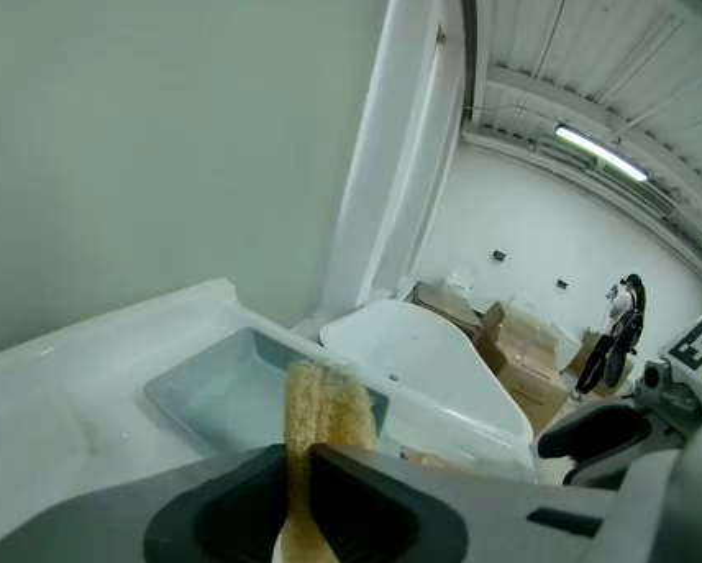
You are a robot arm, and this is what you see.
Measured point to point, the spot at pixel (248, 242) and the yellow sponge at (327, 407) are 56.6 centimetres apart.
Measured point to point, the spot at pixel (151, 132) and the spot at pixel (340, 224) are 90.5 centimetres apart.
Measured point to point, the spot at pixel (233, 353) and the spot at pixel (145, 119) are 37.5 centimetres apart.
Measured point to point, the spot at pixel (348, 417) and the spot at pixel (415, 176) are 214.1 centimetres apart.
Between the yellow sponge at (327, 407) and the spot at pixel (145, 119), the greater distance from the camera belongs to the spot at pixel (145, 119).
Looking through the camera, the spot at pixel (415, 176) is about 198.5 centimetres away.
